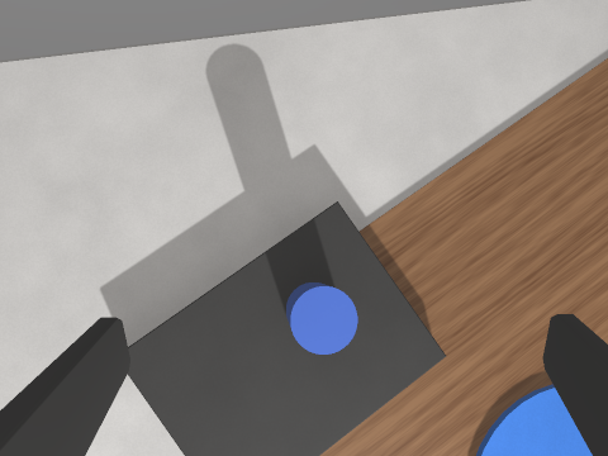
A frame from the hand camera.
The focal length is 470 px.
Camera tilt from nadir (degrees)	6 degrees
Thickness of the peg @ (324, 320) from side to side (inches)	0.9in
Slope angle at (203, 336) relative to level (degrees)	0 degrees
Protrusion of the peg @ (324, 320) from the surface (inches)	1.4in
